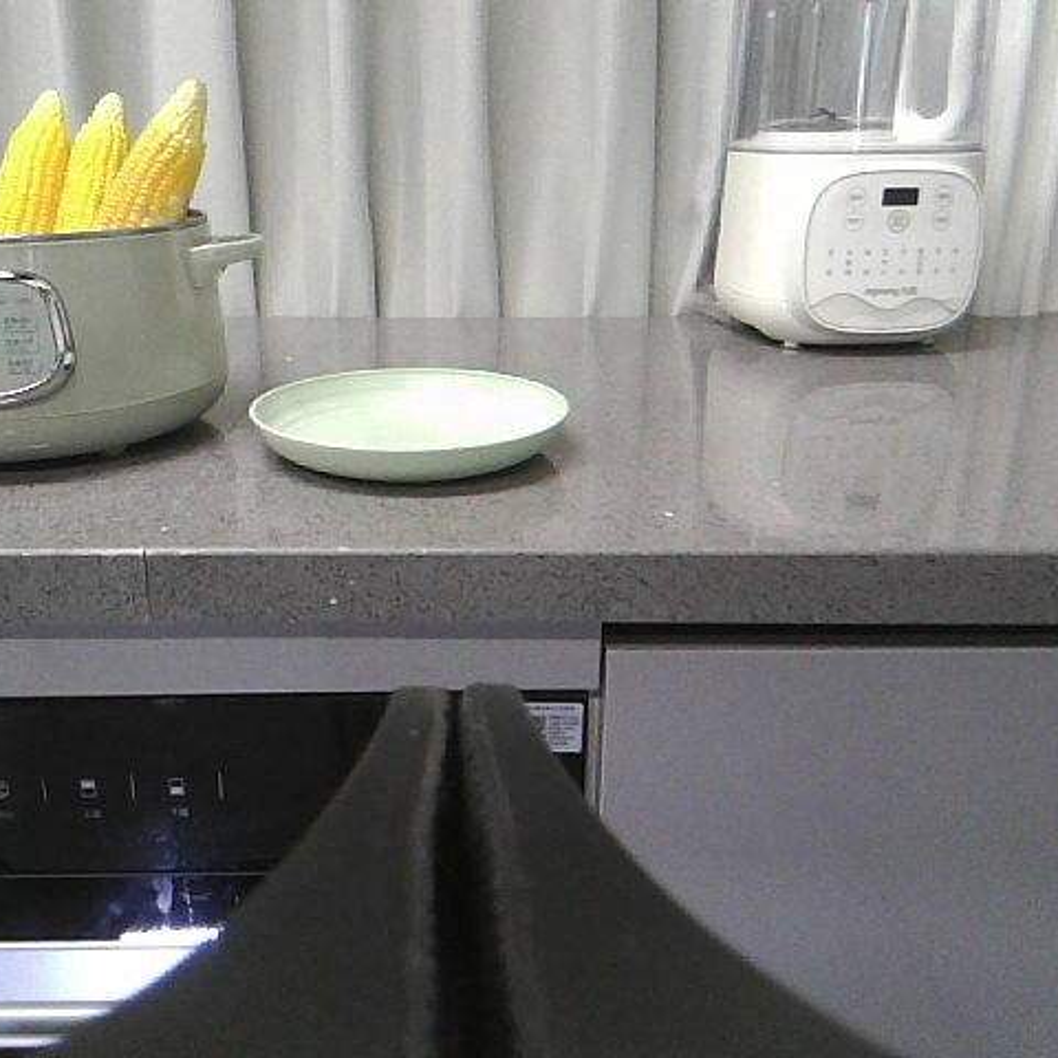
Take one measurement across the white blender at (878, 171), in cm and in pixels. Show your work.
Actual size ≈ 21.2 cm
Opposite edges: (726, 166), (981, 176)
Size in pixels = √((981 − 726)² + (176 − 166)²) = 255 px
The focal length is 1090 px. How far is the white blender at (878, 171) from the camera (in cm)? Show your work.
Distance = focal length × actual size ÷ size in pixels = 1090 × 21.2 ÷ 255 = 90.6 cm
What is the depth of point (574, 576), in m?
0.53
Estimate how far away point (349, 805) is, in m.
0.09
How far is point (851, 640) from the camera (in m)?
0.56
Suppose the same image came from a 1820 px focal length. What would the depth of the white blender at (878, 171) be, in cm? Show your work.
Distance = focal length × actual size ÷ size in pixels = 1820 × 21.2 ÷ 255 = 151.3 cm
